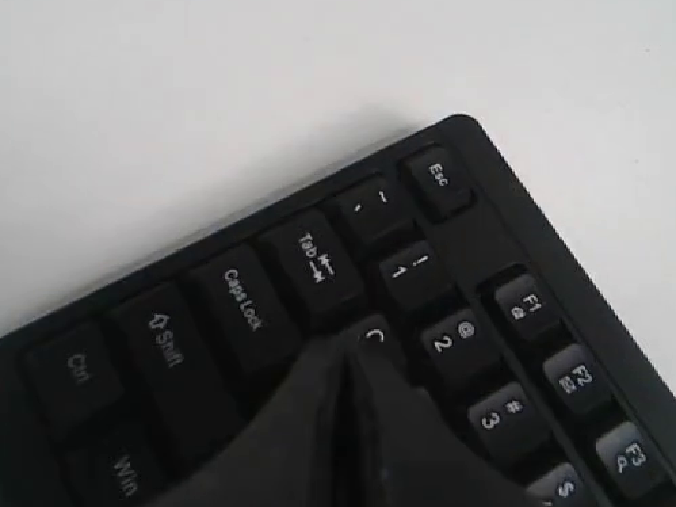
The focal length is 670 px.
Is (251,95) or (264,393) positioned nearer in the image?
(264,393)

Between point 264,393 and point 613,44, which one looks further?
point 613,44

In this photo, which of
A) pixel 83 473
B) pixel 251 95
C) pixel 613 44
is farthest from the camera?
pixel 613 44

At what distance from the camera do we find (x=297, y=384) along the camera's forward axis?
9.6 centimetres

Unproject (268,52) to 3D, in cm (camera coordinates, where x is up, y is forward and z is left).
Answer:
(6.1, 20.0, 2.1)

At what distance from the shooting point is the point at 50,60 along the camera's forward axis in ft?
0.624

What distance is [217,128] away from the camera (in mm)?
189

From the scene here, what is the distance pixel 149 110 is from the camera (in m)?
0.188

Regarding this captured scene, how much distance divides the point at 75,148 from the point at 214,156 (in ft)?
0.123

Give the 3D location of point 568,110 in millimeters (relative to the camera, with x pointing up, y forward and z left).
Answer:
(44, 204, -70)

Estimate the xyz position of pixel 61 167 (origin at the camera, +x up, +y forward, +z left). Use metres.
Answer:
(0.023, 0.180, 0.074)

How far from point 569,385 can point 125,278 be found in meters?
0.105

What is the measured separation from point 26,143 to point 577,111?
160 millimetres

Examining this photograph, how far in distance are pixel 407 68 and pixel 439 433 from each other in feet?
0.468

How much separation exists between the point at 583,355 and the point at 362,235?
2.26 inches

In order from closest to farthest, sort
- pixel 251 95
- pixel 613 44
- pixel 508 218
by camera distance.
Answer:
pixel 508 218, pixel 251 95, pixel 613 44

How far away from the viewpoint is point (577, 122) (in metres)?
0.203

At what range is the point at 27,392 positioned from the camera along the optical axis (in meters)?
0.146

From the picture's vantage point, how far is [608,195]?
0.639 feet

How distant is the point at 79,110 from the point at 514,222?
0.400 feet

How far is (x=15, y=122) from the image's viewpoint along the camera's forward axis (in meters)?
0.182

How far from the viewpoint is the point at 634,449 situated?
14.7 cm

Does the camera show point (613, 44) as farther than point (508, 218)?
Yes
